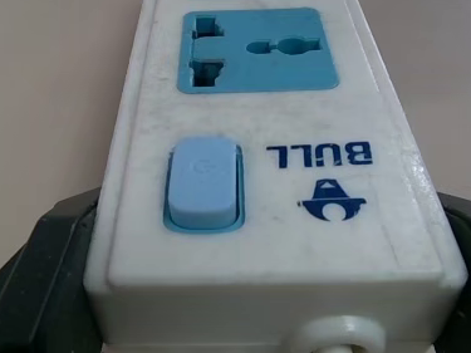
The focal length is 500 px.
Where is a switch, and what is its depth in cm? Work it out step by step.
Pixel: (202, 182)
Opposite edges: (168, 182), (238, 182)
Span in pixels = 238 - 168 = 70 px
Physical span ~ 1.1 cm
Distance from the camera = focal length * physical span / span in pixels = 500 * 1.1 / 70 = 7.9 cm
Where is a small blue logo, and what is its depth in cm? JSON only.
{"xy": [328, 192], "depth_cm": 8.1}
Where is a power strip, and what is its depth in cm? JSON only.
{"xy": [273, 230], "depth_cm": 7.6}
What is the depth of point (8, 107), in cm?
15.5
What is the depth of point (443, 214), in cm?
7.9
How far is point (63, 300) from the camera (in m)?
0.066
